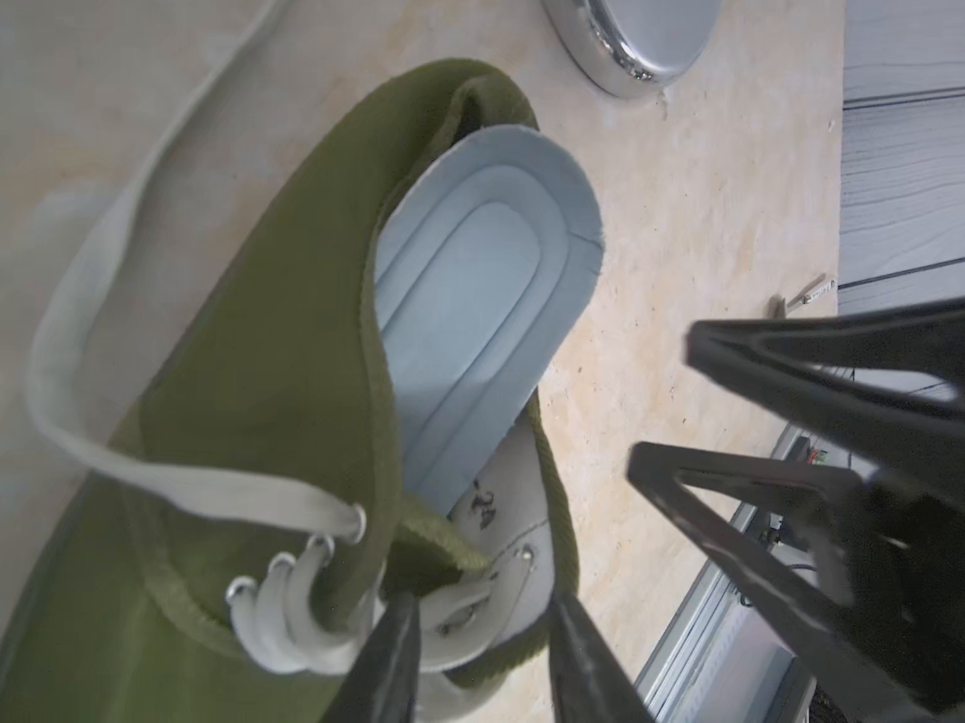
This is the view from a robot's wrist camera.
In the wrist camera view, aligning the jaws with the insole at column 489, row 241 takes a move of one centimetre to the right and six centimetres up.
